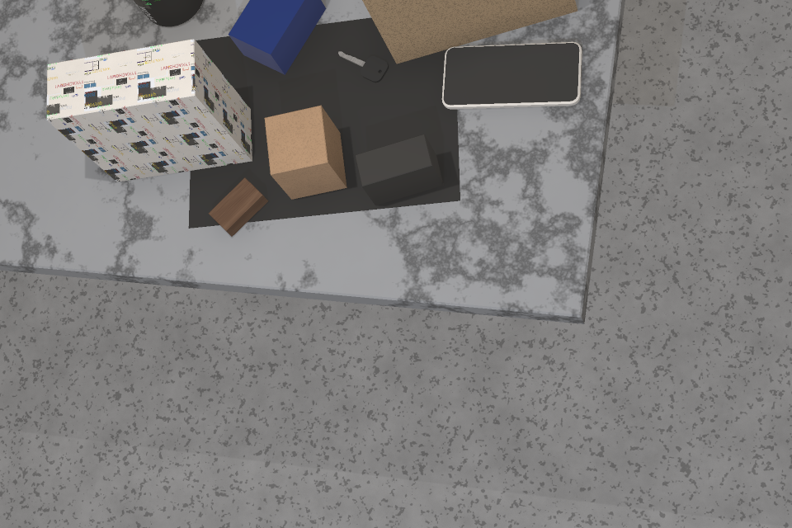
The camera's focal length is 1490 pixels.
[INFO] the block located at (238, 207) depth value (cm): 156
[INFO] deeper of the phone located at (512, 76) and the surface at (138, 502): surface at (138, 502)
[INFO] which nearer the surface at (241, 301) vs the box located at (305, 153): box located at (305, 153)
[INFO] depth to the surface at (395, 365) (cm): 224
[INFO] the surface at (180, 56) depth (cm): 146
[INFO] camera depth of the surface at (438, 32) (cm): 155
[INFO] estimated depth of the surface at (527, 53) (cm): 155
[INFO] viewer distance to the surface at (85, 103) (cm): 147
